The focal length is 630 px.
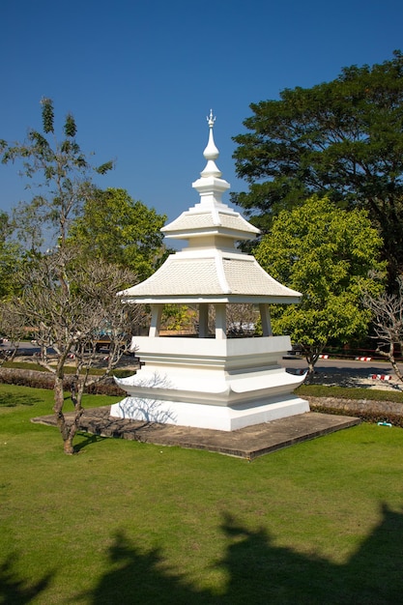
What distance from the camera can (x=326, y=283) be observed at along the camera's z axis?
60.7ft

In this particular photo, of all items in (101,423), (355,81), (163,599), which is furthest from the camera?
(355,81)

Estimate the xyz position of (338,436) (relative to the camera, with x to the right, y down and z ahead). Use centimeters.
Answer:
(280, 273, 1277)

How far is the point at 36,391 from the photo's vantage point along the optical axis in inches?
757

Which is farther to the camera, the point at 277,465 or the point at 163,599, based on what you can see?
the point at 277,465

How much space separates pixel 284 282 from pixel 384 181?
10.1 metres

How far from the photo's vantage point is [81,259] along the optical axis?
23688mm

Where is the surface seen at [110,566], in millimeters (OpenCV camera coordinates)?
(-961, 2795, 6617)

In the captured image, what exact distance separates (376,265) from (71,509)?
14133mm

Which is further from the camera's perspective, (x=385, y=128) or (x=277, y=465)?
(x=385, y=128)

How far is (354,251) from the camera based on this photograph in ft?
63.0

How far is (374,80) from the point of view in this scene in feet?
86.5

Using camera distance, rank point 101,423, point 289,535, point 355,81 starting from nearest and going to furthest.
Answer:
point 289,535 < point 101,423 < point 355,81

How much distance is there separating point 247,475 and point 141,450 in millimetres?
2368

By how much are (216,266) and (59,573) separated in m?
8.28

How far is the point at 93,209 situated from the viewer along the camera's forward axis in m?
25.2

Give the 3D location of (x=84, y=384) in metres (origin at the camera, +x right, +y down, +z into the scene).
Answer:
(-2.07, 1.45, 11.09)

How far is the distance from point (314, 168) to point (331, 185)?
1.93 meters

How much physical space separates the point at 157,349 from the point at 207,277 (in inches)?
75.1

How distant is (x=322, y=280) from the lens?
1839 cm

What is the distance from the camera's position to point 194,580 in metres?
6.29

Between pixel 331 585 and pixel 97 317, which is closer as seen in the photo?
pixel 331 585

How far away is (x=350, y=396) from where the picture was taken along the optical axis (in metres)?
15.2
